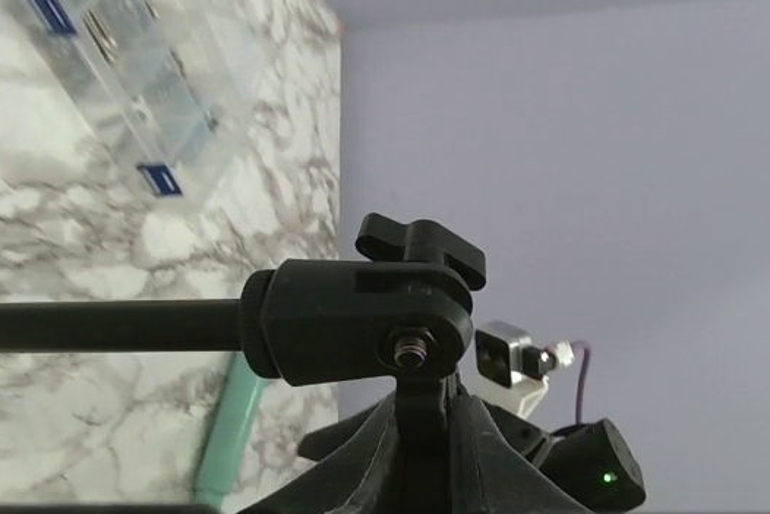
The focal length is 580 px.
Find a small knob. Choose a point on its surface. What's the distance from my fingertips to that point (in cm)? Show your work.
Where the fingertips would meet: pixel (434, 407), depth ≈ 14.9 cm
Small knob: pixel (385, 240), depth ≈ 12.8 cm
Forward = object depth − fingertip depth = 12.8 − 14.9 = -2.1 cm
Right of the fingertips ≈ -1.0 cm
Down from the fingertips ≈ -4.0 cm
Distance = √(forward² + right² + down²) = √((-2.1)² + (-1.0)² + (-4.0)²) = 4.6 cm
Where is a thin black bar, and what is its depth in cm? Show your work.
Position in the image: (95, 327)
Edges: (112, 302), (113, 352)
Apparent span = √((113 − 112)² + (352 − 302)²) = 50 px
Real span ≈ 1.0 cm
Distance = focal length × real span ÷ apparent span = 580 × 1.0 ÷ 50 = 11.6 cm
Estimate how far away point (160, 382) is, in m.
0.463
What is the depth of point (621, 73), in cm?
82.1
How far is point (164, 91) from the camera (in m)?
0.436
